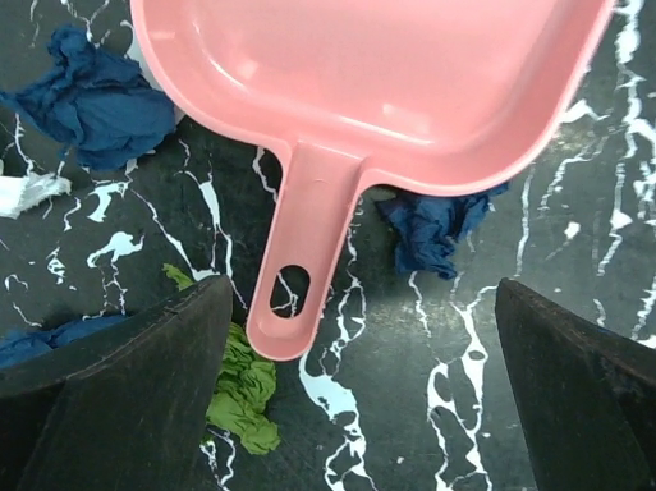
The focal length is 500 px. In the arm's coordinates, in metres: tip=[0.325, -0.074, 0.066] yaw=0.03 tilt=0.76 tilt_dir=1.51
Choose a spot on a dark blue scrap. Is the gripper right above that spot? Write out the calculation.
Dark blue scrap: at (95, 104)
Where the gripper would land: (351, 258)
Offset right in the picture ≈ -0.089 m
Offset up in the picture ≈ 0.057 m
Picture right, in the arm's axes = (cos(yaw), sin(yaw)) = (cos(0.03), sin(0.03)) = (1.000, 0.030)
Picture up, in the arm's axes = (-sin(yaw), cos(yaw)) = (-0.030, 1.000)
Move = offset right * picture right + offset up * picture up = -0.089 * (1.000, 0.030) + 0.057 * (-0.030, 1.000) = (-0.091, 0.054) m
Goal = tip + move = (0.325, -0.074) + (-0.091, 0.054) = (0.234, -0.020) m
Distance to move = sqrt((-0.091)^2 + 0.054^2) = 0.106 m
Lined up (within 0.02 m)? 0.106 >= 0.02, so no
